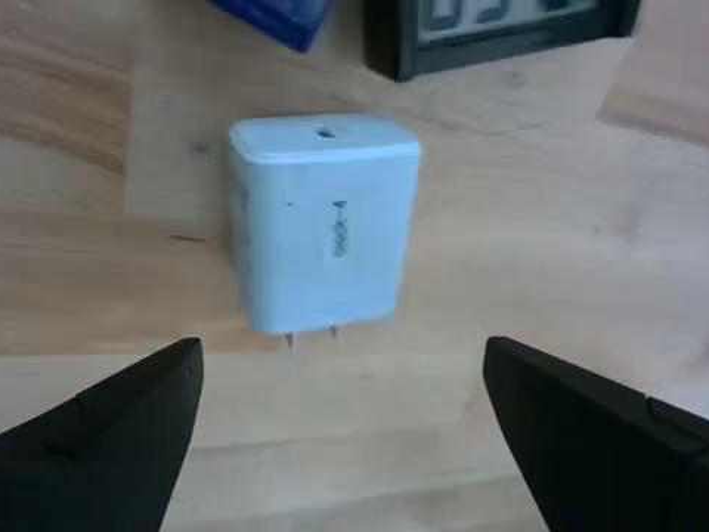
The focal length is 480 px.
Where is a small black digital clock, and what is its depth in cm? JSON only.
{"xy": [429, 36], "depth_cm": 9.6}
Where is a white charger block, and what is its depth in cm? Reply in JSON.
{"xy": [327, 164], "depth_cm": 8.8}
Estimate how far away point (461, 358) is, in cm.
18.0
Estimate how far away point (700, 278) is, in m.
0.200
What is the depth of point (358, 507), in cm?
21.8
